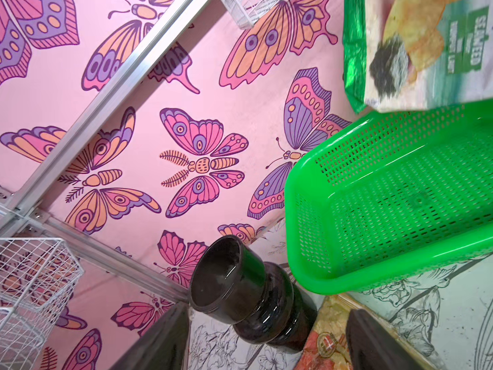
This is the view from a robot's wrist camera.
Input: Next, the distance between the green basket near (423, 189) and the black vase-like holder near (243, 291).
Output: Roughly 30.1 cm.
